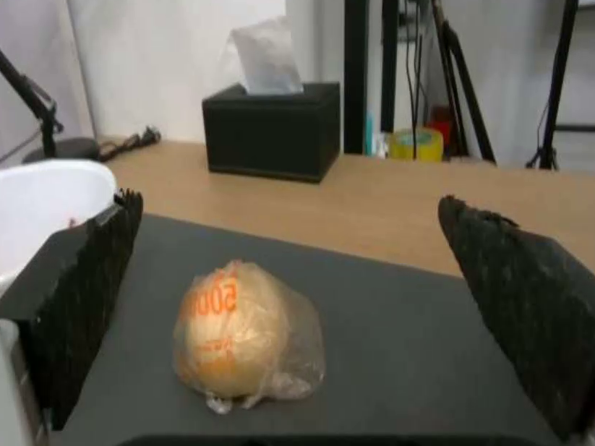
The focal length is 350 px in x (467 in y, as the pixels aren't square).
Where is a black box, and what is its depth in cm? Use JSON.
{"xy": [259, 135], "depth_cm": 55.4}
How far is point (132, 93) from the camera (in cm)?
81.3
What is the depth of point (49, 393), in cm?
7.1
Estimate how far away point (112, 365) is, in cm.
29.0
